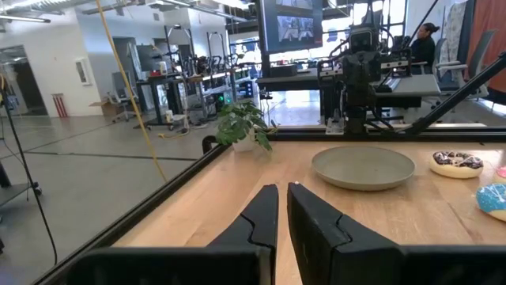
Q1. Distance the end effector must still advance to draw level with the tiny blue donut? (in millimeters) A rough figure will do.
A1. 220

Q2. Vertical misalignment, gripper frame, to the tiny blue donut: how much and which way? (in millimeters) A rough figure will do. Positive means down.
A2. 133

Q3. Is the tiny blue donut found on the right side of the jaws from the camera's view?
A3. Yep

